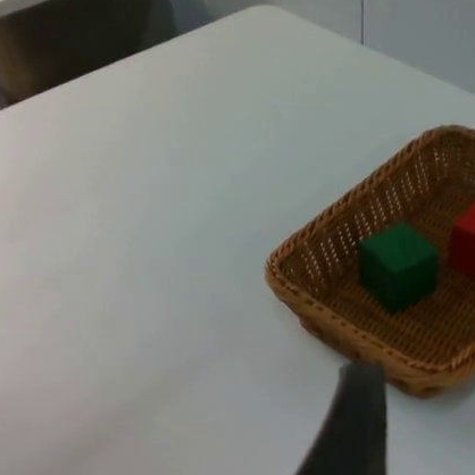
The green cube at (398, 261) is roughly 0.07 m across.
